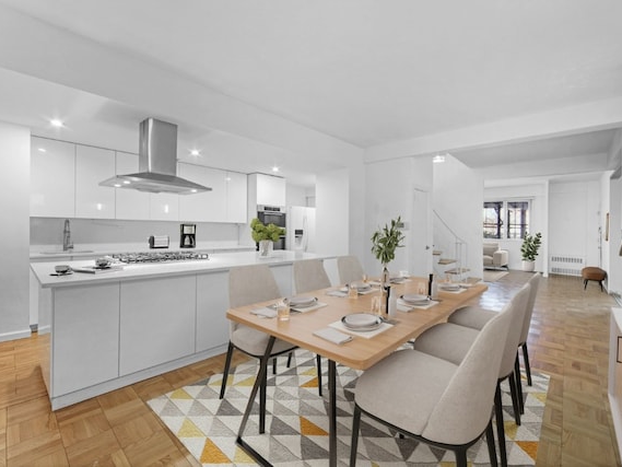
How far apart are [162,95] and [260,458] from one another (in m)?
2.65

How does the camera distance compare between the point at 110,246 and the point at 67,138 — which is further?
the point at 110,246

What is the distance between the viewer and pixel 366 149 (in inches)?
198

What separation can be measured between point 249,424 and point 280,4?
2.47 metres

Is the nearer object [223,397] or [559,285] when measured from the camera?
[223,397]

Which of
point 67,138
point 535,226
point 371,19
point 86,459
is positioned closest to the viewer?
point 86,459

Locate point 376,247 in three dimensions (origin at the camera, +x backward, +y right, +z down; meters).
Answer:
(-2.11, 0.43, 0.09)

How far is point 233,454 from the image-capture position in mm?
1668

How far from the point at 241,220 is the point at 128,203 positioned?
193 centimetres

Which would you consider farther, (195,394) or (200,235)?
(200,235)

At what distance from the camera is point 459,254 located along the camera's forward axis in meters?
7.19

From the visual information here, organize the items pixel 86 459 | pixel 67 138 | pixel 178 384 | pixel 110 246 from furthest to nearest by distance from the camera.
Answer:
1. pixel 110 246
2. pixel 67 138
3. pixel 178 384
4. pixel 86 459

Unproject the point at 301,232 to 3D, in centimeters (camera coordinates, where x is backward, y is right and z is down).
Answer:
(-664, -20, -2)

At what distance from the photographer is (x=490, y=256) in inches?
355

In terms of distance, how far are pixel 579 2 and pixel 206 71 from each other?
2515 mm

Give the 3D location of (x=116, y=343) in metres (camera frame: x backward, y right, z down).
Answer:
(-2.32, -1.42, 0.81)

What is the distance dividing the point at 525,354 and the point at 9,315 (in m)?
4.85

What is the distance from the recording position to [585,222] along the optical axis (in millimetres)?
8208

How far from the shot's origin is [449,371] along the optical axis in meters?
1.49

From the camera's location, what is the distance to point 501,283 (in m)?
6.92

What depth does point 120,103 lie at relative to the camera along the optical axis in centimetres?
250

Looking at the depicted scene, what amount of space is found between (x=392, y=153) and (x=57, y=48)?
3918 millimetres

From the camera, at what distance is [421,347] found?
1.98 m
